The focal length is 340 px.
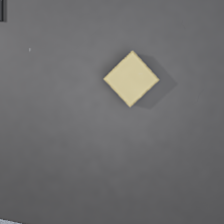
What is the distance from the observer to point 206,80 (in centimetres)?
34.6

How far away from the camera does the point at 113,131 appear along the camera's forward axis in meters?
0.35

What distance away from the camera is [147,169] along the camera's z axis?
0.35 m

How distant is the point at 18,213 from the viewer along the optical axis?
1.175 ft

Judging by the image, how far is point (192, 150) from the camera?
35.4 centimetres

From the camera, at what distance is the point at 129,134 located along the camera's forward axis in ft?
1.15

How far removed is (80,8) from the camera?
0.34 m
